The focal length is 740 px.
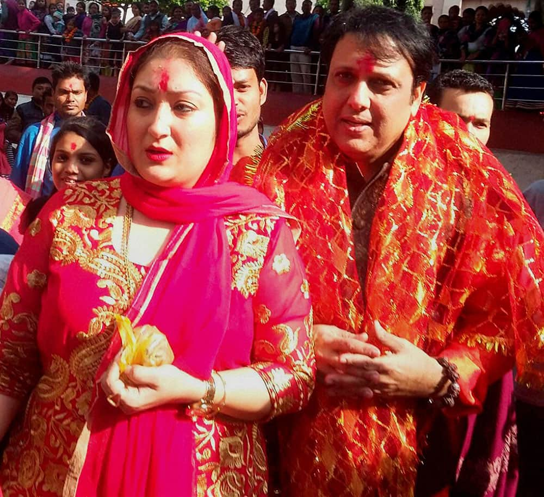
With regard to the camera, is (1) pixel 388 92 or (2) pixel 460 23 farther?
(2) pixel 460 23

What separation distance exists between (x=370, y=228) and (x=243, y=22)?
37.0ft

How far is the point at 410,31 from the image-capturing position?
6.99 ft

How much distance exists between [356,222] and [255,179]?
0.33 metres

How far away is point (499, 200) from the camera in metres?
2.13

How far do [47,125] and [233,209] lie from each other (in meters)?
3.78

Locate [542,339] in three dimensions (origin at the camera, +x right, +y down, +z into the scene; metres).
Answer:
(0.74, 0.25, 2.04)

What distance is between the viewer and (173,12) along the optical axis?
14.4 m

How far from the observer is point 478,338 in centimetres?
212

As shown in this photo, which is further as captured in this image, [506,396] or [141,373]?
[506,396]

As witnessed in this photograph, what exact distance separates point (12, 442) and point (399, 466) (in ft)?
3.35

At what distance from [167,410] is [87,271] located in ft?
1.23

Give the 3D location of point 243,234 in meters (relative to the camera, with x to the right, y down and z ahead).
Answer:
(-0.07, -0.04, 1.83)

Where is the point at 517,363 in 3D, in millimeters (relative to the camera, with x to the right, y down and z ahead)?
(694, 324, 2092)

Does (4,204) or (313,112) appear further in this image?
(4,204)

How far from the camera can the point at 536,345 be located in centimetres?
204

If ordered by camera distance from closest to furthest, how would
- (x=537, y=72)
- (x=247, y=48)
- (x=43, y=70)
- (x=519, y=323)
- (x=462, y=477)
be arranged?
1. (x=519, y=323)
2. (x=462, y=477)
3. (x=247, y=48)
4. (x=537, y=72)
5. (x=43, y=70)

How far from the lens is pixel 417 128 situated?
2234 millimetres

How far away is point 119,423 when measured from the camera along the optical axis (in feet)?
5.51

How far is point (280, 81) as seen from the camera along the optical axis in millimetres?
12062

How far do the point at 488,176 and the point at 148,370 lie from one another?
3.79 ft

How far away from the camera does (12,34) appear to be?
15758 mm

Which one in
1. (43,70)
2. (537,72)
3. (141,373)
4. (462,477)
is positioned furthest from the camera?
(43,70)
